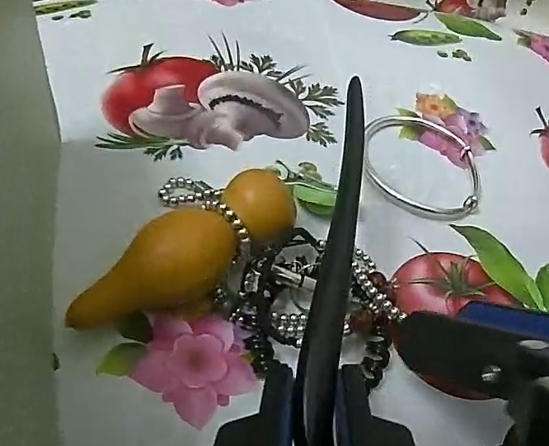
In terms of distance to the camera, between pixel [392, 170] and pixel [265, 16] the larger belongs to pixel [265, 16].
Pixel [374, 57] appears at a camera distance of 0.289 m.
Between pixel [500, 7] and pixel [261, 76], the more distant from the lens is pixel [500, 7].
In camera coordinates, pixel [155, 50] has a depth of 0.259 m.
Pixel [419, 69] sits 0.289 m from the camera.
